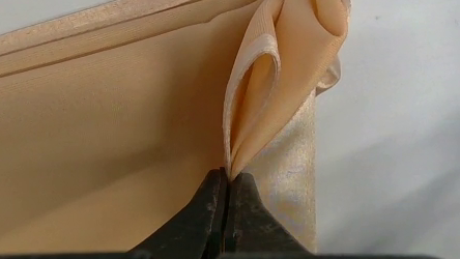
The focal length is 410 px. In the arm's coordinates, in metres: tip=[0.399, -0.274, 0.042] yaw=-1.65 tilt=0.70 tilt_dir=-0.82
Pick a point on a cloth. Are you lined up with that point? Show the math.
Cloth: at (68, 131)
Where the gripper would land if lowered vertically: (208, 157)
Offset right in the picture ≈ -0.050 m
Offset up in the picture ≈ 0.021 m
Picture right, in the arm's axes = (cos(yaw), sin(yaw)) = (cos(-1.65), sin(-1.65)) = (-0.079, -0.997)
Picture up, in the arm's axes = (-sin(yaw), cos(yaw)) = (0.997, -0.079)
Move = offset right × picture right + offset up × picture up = -0.050 × (-0.079, -0.997) + 0.021 × (0.997, -0.079) = (0.025, 0.048) m
Target = tip + move = (0.399, -0.274) + (0.025, 0.048) = (0.424, -0.226) m
Distance to move = √(0.025² + 0.048²) = 0.054 m
Lined up (within 0.02 m)? 0.054 ≥ 0.02, so no
